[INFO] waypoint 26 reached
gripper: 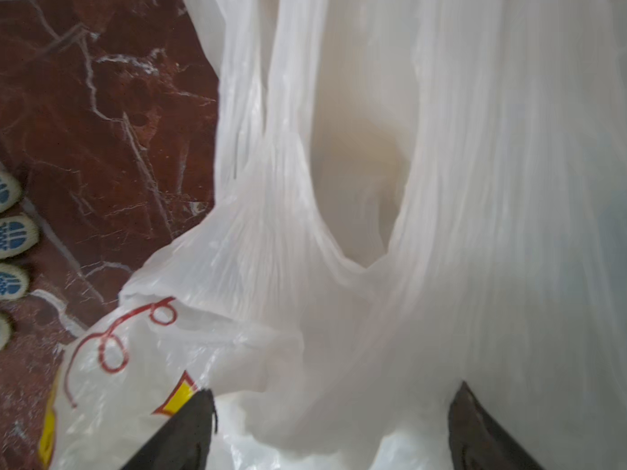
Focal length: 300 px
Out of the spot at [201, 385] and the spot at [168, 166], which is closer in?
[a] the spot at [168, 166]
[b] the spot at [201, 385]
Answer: b
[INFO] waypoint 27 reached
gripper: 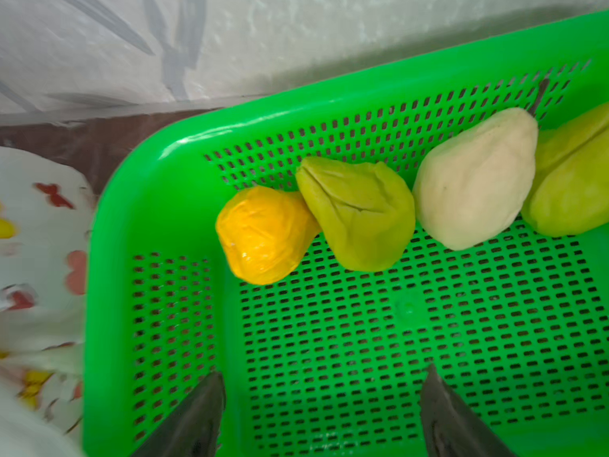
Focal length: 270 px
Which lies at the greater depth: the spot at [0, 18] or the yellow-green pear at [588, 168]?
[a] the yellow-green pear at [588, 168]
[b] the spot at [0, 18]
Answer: b
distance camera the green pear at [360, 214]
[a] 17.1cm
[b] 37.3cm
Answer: a
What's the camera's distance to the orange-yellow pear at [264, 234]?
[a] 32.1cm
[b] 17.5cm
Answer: b
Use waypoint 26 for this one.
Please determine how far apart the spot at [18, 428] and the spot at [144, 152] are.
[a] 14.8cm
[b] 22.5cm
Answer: b
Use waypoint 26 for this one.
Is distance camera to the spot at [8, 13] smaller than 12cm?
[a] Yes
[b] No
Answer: b
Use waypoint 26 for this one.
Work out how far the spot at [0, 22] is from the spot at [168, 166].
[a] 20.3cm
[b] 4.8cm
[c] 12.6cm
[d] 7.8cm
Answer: a
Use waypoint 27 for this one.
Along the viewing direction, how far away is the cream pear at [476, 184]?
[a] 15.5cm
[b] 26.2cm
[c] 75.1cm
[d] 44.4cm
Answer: a
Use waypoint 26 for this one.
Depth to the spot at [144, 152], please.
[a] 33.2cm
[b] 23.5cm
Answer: b
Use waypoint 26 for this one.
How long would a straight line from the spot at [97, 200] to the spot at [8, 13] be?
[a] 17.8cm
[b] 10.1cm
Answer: a
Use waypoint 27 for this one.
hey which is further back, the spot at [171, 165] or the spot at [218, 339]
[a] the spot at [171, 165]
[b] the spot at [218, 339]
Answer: b
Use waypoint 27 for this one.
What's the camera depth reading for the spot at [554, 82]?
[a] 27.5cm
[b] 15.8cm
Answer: b
